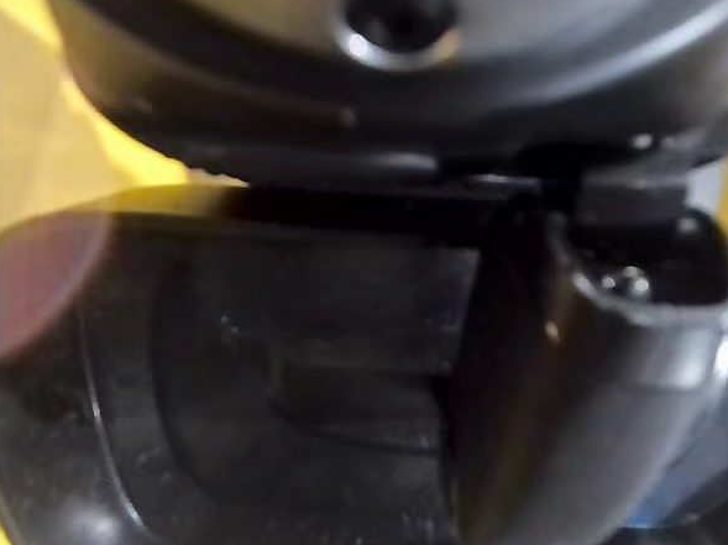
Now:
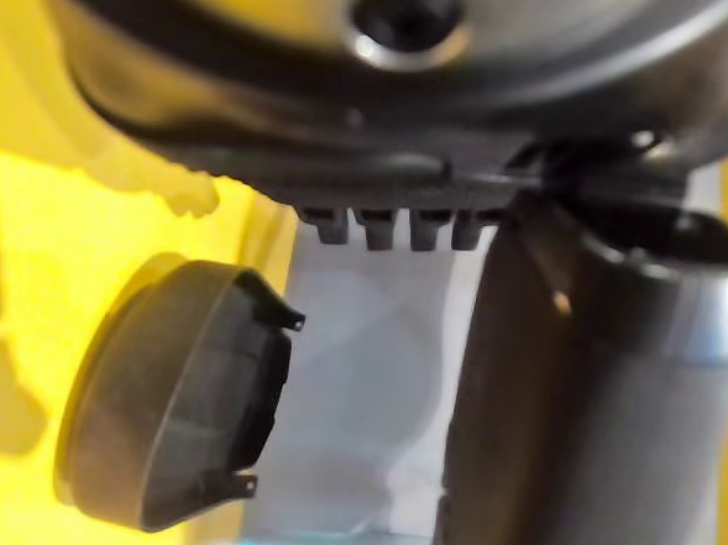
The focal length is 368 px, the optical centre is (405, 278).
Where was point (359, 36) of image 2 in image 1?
moved
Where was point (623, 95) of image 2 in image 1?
on the gripper
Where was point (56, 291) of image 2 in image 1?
out of view
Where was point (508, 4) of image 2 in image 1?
moved
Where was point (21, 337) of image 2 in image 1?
out of view
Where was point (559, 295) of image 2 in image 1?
on the gripper
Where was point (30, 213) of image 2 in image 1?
out of view
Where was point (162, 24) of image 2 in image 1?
on the gripper
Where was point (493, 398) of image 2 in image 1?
on the gripper
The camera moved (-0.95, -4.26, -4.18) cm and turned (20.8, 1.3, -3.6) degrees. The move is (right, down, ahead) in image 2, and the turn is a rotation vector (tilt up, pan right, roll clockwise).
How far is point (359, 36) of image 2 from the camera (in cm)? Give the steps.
In image 1: it moved, so can't triangulate
Depth by eye: about 4.1 cm
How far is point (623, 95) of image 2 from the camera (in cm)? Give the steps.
In image 1: it moves with the camera, so can't triangulate
Depth by eye: about 4.5 cm
